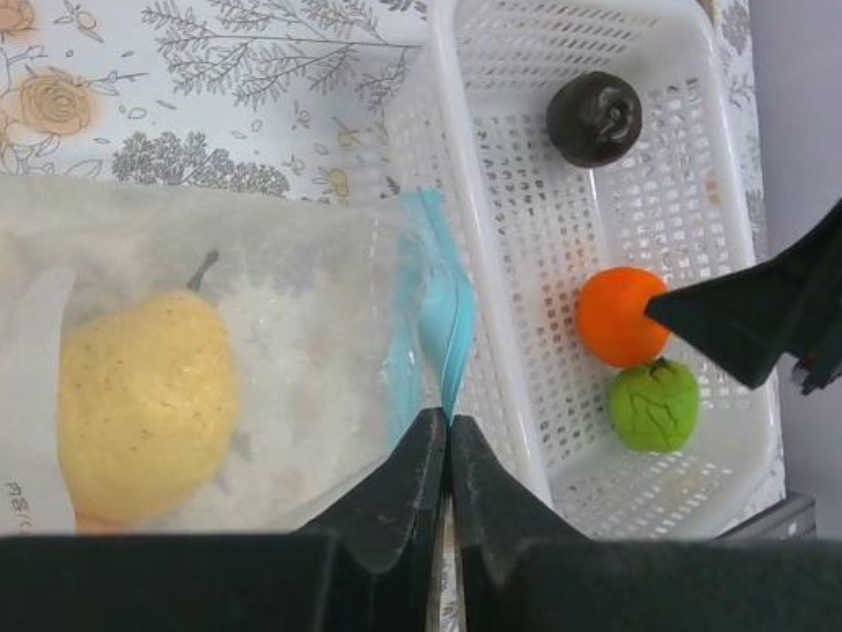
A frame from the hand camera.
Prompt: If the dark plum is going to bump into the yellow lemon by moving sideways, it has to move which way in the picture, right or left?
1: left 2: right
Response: 1: left

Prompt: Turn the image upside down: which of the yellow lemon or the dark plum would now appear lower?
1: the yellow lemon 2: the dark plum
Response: 2: the dark plum

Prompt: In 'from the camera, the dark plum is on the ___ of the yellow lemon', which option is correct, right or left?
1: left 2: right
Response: 2: right

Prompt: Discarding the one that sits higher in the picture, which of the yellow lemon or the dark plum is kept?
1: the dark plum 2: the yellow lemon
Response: 2: the yellow lemon

